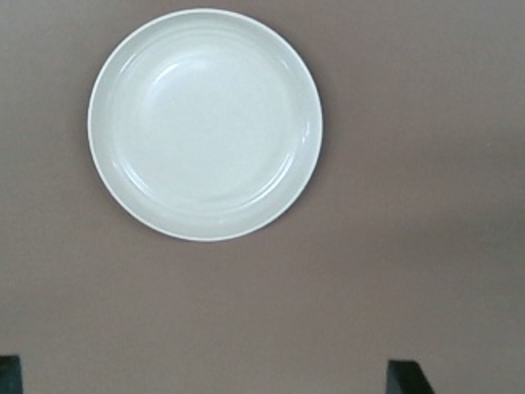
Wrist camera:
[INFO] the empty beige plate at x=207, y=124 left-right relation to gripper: left
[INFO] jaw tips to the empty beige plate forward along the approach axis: 38.7 centimeters
